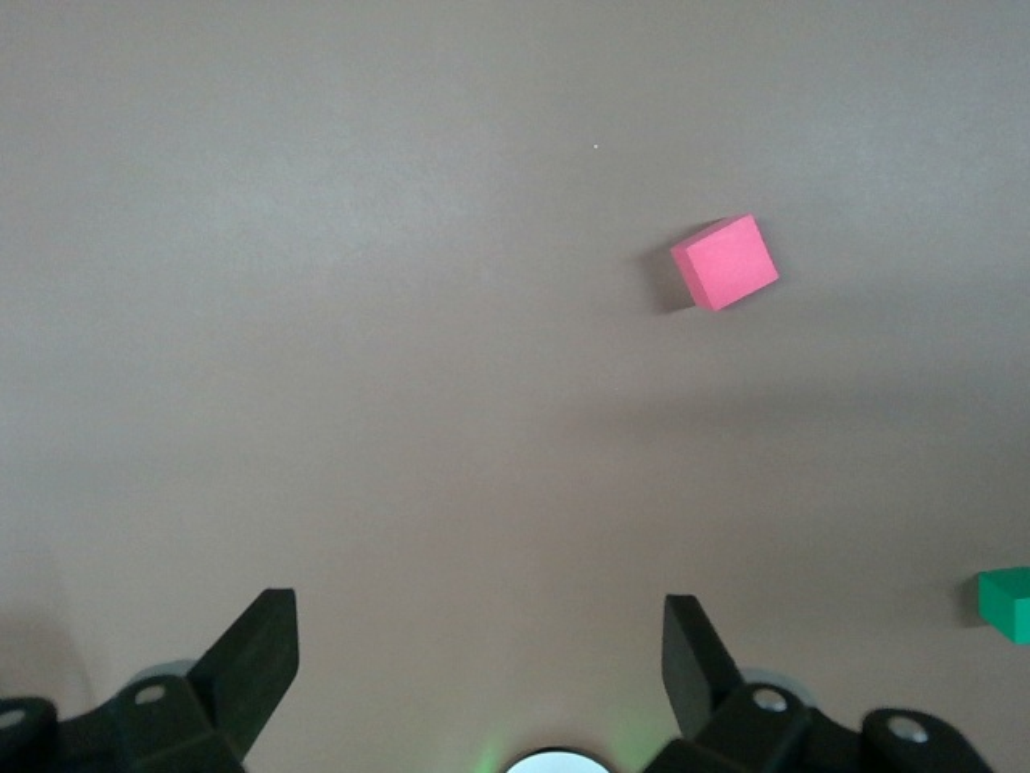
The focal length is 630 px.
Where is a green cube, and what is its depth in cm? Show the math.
Pixel: (1003, 586)
Edges: (1004, 569), (1004, 633)
Size in the image = 633 − 569 = 64 px
True size ≈ 6.2 cm
Depth = focal length × true size / size in the image = 630 × 6.2 / 64 = 61.0 cm
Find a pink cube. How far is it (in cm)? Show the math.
Pixel: (725, 261)
Edges: (685, 282), (763, 243)
Size in the image = √((763 − 685)² + (282 − 243)²) = 87 px
True size ≈ 7.1 cm
Depth = focal length × true size / size in the image = 630 × 7.1 / 87 = 51.4 cm
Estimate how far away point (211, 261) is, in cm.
58.2
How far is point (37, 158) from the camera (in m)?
0.565
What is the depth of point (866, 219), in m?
0.559
